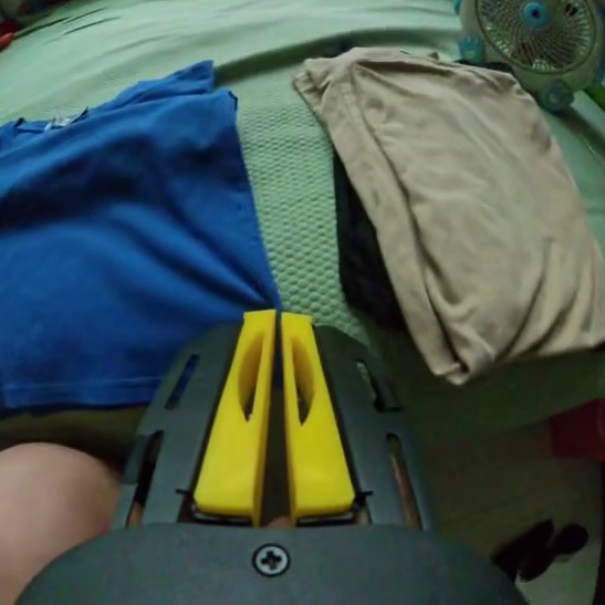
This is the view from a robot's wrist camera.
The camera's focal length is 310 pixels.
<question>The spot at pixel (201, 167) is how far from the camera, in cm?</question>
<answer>roughly 24.3 centimetres</answer>
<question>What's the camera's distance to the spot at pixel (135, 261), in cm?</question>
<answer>roughly 21.1 centimetres</answer>
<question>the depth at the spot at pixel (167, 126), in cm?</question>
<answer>roughly 24.6 centimetres</answer>
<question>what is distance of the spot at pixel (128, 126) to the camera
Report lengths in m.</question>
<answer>roughly 0.245 metres</answer>
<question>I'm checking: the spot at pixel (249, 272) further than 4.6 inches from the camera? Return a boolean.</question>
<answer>true</answer>
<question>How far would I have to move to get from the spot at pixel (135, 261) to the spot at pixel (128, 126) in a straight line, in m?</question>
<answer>roughly 0.149 metres</answer>
